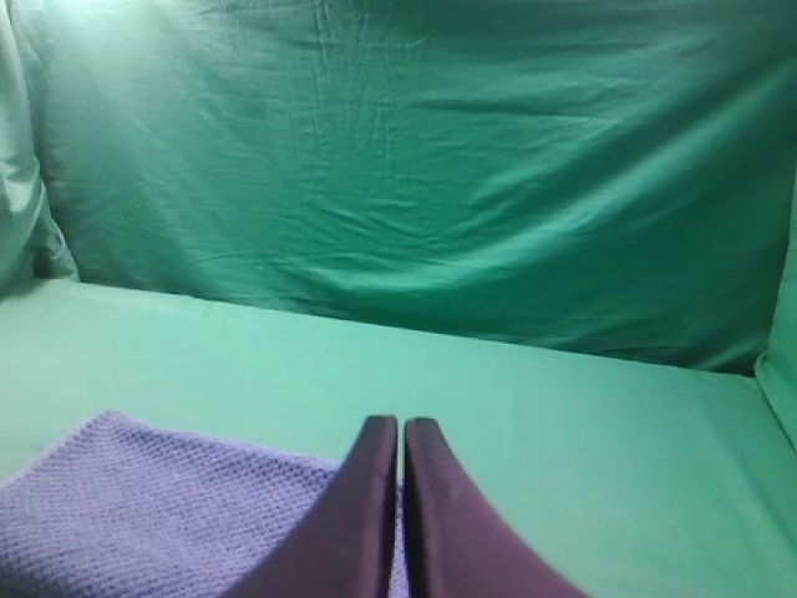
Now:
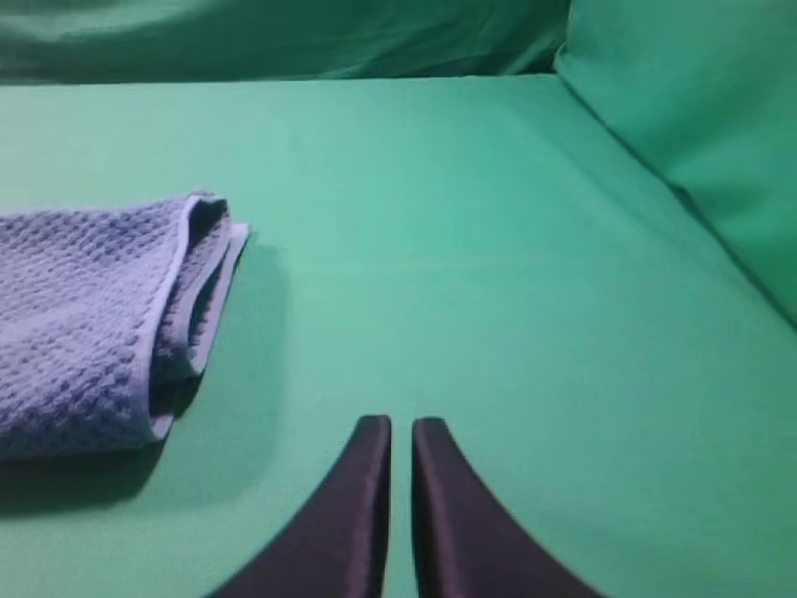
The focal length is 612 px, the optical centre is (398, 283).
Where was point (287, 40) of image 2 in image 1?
[517, 311]
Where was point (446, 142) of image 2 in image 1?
[642, 441]
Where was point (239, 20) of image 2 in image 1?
[483, 294]
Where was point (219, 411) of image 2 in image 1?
out of view
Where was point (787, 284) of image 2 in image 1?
out of view
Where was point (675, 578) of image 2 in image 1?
out of view
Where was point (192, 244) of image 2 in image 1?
hidden
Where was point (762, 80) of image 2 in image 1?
out of view
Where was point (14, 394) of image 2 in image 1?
out of view
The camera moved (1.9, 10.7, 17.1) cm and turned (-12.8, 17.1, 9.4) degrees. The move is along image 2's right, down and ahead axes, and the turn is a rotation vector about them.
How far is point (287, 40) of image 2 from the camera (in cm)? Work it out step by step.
In image 1: (517, 311)
Lens distortion: small
With the camera's turn undone = (517, 311) rotated by (12.8, -17.1, -9.4) degrees = (325, 168)
Disparity in y = 168 - 40 = 128 px
Pixels from centre = 168 - 283 = -115 px
Depth = (focal length * move down - pixels from centre * move ahead) / disparity = (612 * 10.7 - (-115) * 17.1) / 128 = (6548.4 - (-1966.5)) / 128 = 8514.9 / 128 = 66.5 cm
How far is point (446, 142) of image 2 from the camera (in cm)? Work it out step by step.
In image 1: (642, 441)
Lens distortion: small
With the camera's turn undone = (642, 441) rotated by (12.8, -17.1, -9.4) degrees = (454, 271)
Disparity in y = 271 - 142 = 129 px
Pixels from centre = 271 - 283 = -12 px
Depth = (focal length * move down - pixels from centre * move ahead) / disparity = (612 * 10.7 - (-12) * 17.1) / 129 = (6548.4 - (-205.2)) / 129 = 6753.6 / 129 = 52.4 cm
